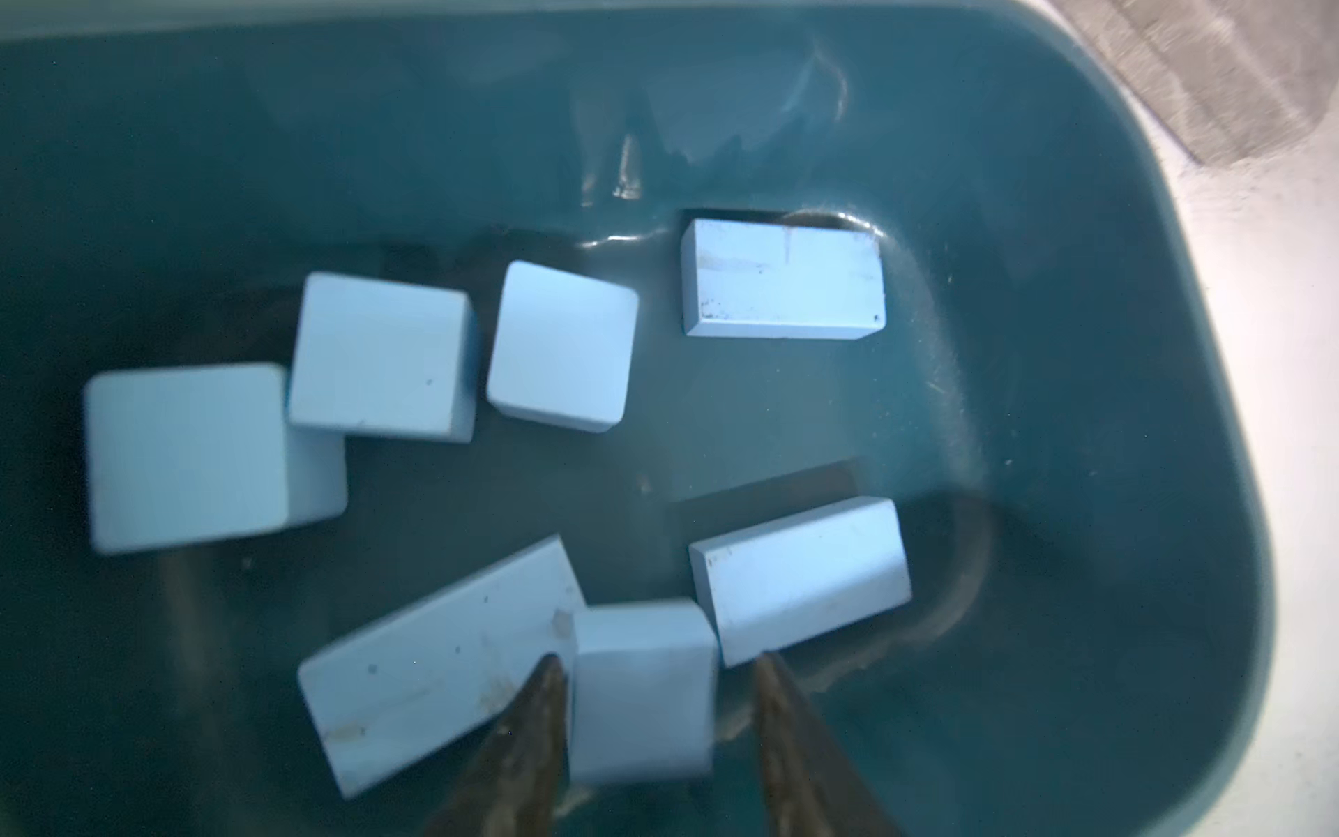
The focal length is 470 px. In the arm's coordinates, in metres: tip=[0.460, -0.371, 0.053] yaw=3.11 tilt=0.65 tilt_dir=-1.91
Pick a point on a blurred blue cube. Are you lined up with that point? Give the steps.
Blurred blue cube: at (641, 689)
Spot straight below the gripper: (660, 675)
Gap right in the picture ~ -0.004 m
Gap up in the picture ~ -0.002 m
Picture right, in the arm's axes = (cos(yaw), sin(yaw)) = (cos(3.11), sin(3.11)) = (-1.000, 0.032)
Picture up, in the arm's axes = (-sin(yaw), cos(yaw)) = (-0.032, -1.000)
Move = gap right * picture right + gap up * picture up = -0.004 * (-1.000, 0.032) + (-0.002) * (-0.032, -1.000) = (0.004, 0.002) m
Target = tip + move = (0.460, -0.371) + (0.004, 0.002) = (0.464, -0.369) m
Distance to move = sqrt(0.004**2 + 0.002**2) = 0.004 m
Lined up (within 0.02 m)? 0.004 < 0.02, so yes
